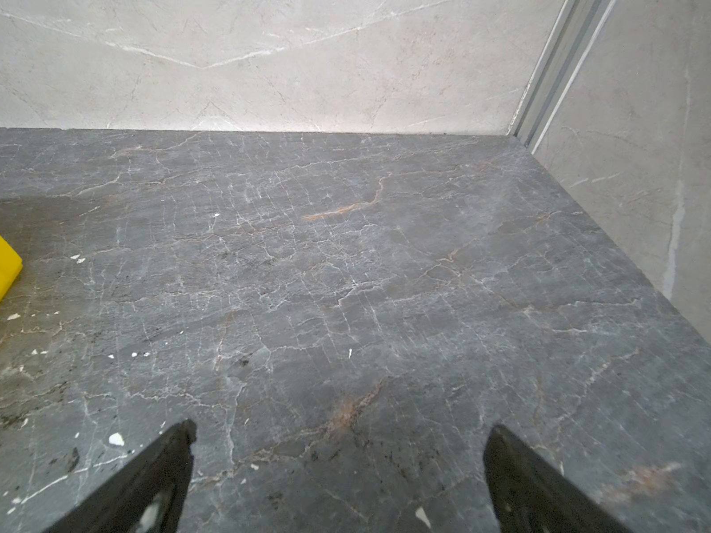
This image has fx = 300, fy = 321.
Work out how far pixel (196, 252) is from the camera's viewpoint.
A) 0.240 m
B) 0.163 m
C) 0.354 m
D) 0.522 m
A

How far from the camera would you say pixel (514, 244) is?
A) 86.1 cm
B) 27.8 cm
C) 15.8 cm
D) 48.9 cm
B

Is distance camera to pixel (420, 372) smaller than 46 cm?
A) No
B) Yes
B

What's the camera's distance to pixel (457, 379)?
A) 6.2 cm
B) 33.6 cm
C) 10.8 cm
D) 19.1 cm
D

